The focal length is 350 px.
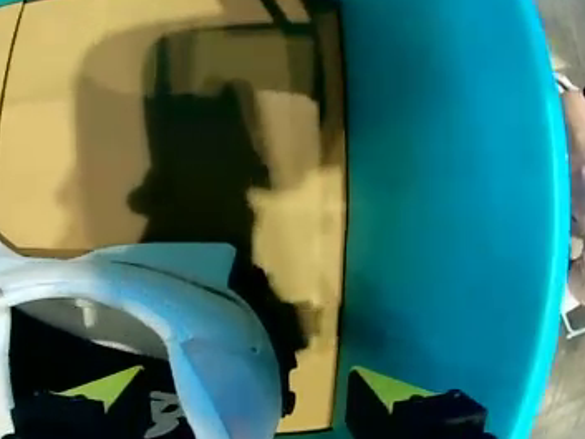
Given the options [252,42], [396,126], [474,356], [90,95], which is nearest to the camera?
[474,356]

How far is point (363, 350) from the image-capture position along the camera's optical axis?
168 mm

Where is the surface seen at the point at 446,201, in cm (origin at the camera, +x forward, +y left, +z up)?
(11.3, -5.4, 0.7)

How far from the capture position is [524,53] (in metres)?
0.073

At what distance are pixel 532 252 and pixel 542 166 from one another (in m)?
0.022

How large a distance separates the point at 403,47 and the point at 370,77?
3.4 centimetres

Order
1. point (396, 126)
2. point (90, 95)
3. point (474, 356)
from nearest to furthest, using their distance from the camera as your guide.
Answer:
point (474, 356)
point (396, 126)
point (90, 95)

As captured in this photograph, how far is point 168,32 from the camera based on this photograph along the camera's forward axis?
176 mm

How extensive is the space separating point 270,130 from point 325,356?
13.4 cm

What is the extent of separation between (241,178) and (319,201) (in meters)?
0.045

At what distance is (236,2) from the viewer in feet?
0.606

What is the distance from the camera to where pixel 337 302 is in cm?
19.7

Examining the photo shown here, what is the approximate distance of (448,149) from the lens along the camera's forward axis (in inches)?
4.39

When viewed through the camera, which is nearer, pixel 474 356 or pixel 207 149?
pixel 474 356

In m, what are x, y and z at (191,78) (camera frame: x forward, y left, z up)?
(0.179, 0.054, 0.080)

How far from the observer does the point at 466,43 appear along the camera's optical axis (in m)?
0.096

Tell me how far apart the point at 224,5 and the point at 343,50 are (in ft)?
0.255

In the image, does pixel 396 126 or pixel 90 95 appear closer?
pixel 396 126

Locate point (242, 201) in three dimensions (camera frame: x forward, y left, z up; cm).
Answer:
(18.5, 2.6, 1.0)

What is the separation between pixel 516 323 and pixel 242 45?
19.0 centimetres

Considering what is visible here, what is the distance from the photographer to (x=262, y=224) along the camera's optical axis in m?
0.187

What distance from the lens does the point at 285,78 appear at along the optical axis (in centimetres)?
19.1
